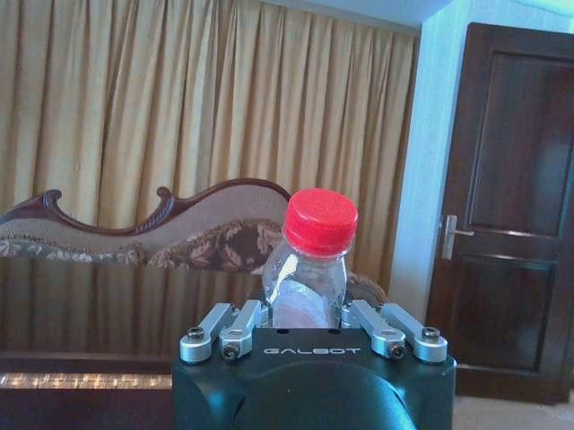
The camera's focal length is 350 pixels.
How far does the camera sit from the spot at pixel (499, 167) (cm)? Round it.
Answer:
187 cm.
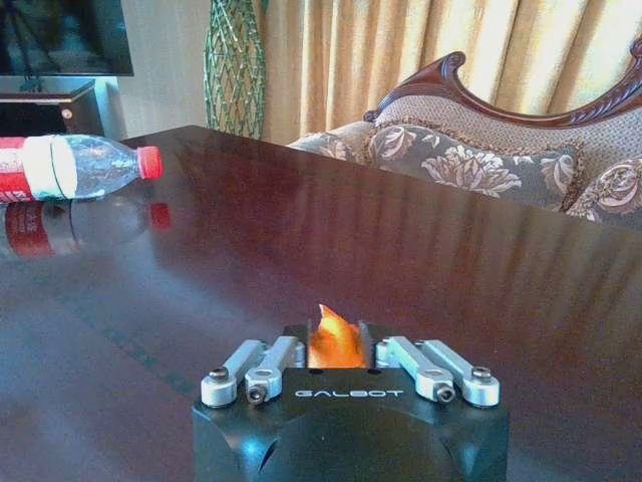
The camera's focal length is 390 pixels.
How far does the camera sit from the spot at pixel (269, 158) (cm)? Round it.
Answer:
52 cm.
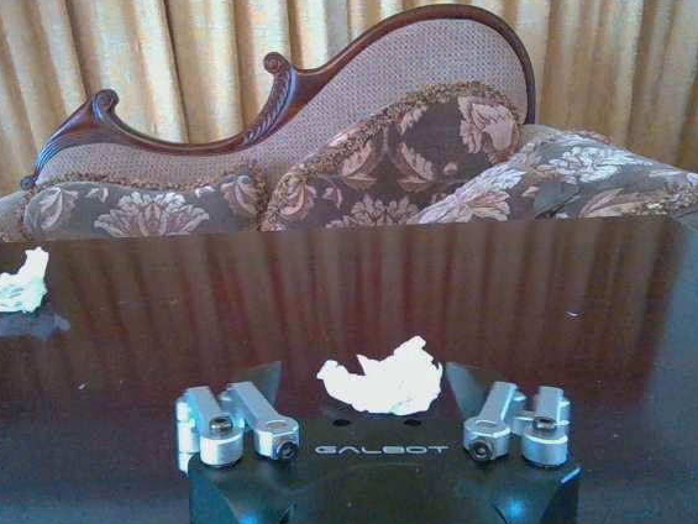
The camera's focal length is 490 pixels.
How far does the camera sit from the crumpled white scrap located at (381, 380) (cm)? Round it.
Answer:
23 cm.
